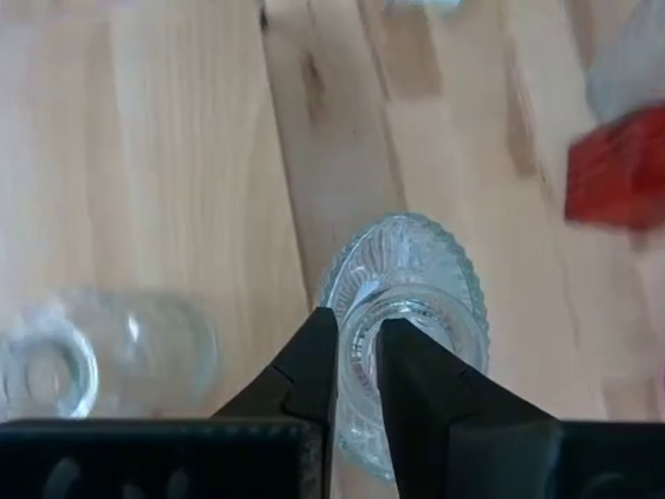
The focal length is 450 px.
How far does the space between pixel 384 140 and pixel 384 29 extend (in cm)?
7.7

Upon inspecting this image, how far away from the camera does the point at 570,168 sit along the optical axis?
0.904ft

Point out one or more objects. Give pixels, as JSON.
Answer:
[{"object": "clear vase", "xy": [408, 298]}]

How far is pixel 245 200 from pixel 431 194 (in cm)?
11.6

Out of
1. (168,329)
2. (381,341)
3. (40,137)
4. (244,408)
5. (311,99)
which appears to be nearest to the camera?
(244,408)

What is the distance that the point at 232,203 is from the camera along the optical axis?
0.238 metres

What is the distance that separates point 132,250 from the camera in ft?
0.773

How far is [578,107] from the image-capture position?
0.286 metres

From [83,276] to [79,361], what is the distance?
0.109 meters

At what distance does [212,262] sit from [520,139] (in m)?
0.202

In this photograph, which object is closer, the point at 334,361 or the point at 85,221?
the point at 334,361

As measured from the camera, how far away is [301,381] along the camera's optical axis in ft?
0.226

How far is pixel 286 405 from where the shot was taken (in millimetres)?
62

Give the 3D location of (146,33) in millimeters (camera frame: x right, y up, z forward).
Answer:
(-107, 124, 254)

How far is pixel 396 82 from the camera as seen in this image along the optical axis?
0.292 meters

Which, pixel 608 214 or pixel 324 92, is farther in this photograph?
pixel 324 92

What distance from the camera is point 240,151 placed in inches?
9.51

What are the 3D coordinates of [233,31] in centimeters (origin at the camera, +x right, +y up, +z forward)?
(-5.6, 12.3, 25.2)
